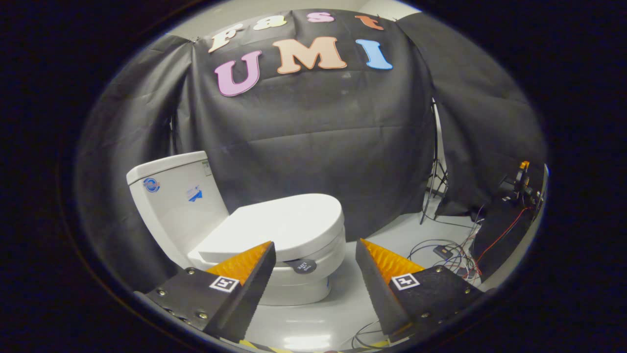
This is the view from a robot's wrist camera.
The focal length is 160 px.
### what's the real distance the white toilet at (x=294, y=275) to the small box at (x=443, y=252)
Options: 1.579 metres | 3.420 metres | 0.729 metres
0.729 metres

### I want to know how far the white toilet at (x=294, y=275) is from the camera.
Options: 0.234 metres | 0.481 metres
0.234 metres

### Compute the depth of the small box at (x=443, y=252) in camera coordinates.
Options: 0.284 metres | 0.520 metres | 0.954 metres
0.520 metres

